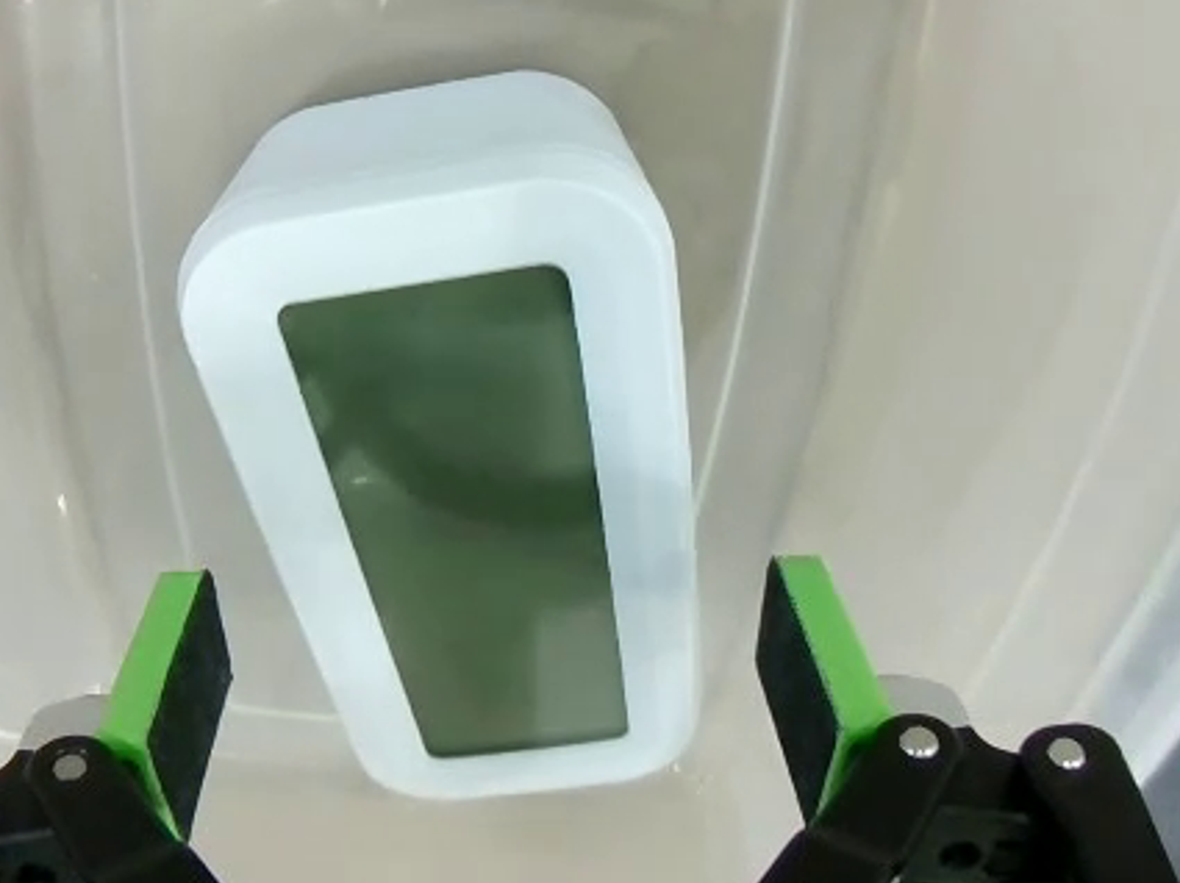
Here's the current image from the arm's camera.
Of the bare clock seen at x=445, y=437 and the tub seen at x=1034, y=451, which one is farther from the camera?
the tub
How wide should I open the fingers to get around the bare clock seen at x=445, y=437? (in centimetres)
6.8 centimetres
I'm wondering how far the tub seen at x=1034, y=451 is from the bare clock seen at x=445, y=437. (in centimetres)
13.8 centimetres
